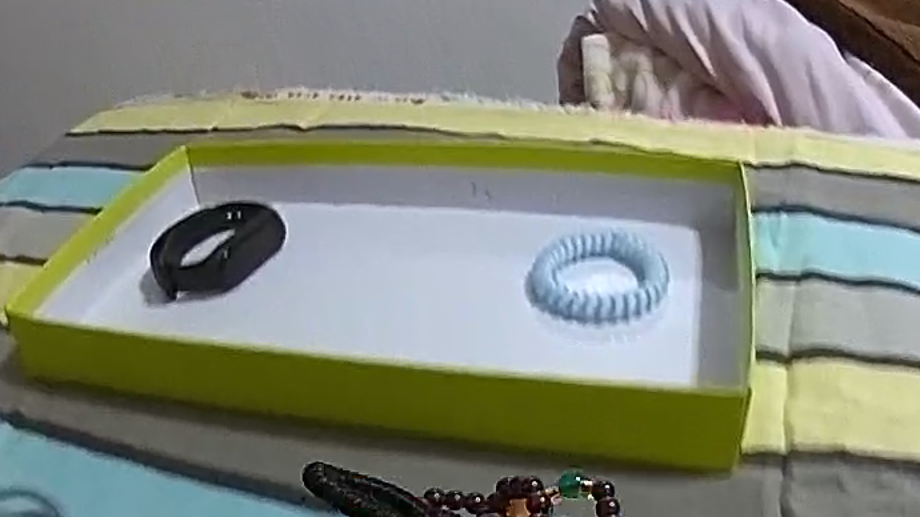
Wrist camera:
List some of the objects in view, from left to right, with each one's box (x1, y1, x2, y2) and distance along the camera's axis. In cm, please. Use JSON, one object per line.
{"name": "green and white box", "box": [7, 139, 753, 470], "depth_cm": 32.6}
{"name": "black wristband", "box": [151, 201, 287, 300], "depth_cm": 34.4}
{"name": "light blue coil hair tie", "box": [525, 229, 669, 326], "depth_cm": 31.2}

